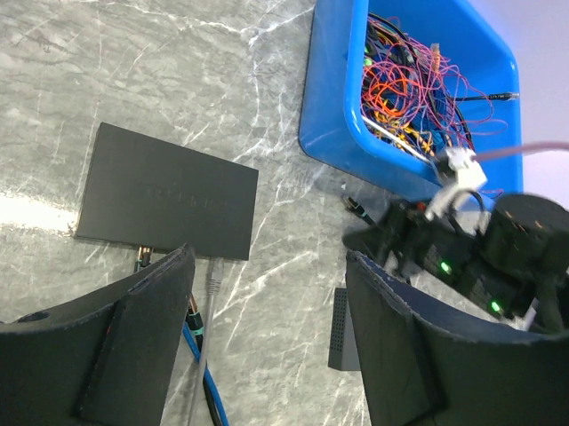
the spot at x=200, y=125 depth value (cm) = 37.5
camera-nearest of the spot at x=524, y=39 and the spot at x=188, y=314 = spot at x=188, y=314
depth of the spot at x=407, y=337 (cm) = 7.7
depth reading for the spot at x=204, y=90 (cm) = 38.3
